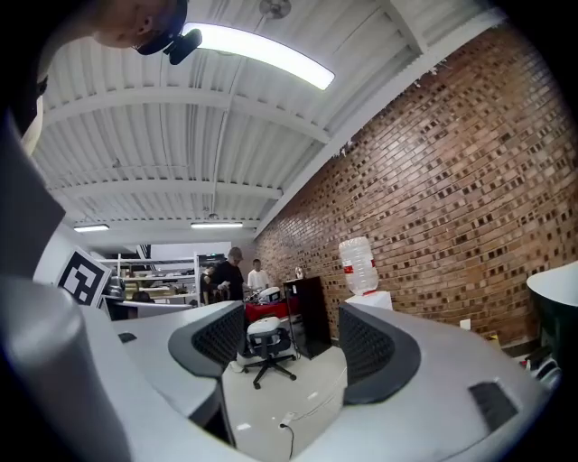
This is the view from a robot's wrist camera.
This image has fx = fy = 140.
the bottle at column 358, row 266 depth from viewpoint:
92.2 cm
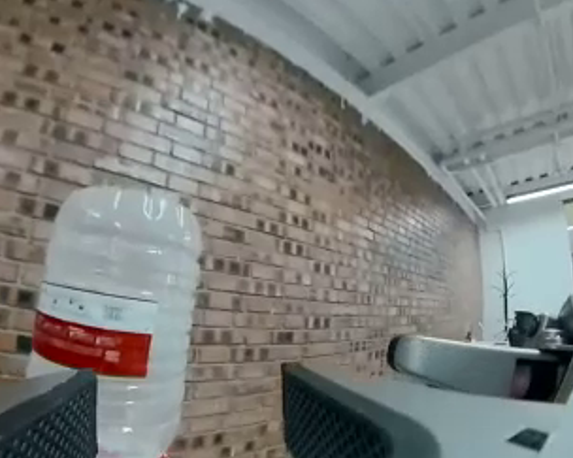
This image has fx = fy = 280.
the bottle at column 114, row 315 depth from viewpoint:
29.0 cm
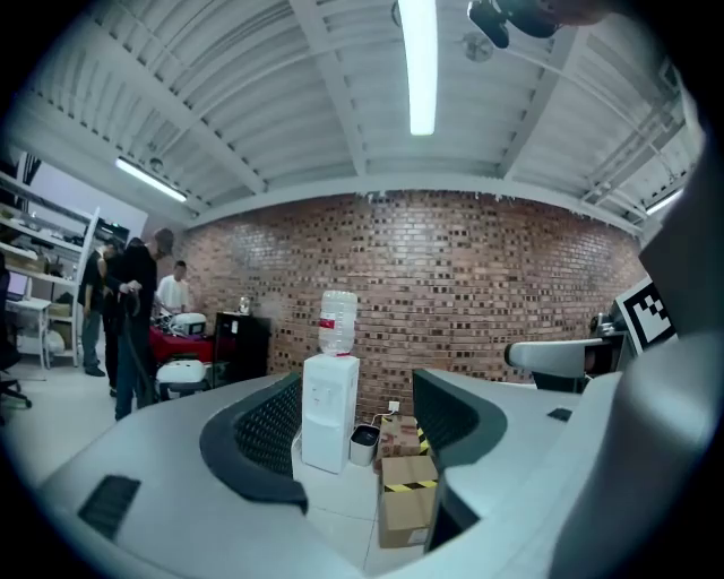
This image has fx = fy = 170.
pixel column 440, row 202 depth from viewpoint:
155.4 cm
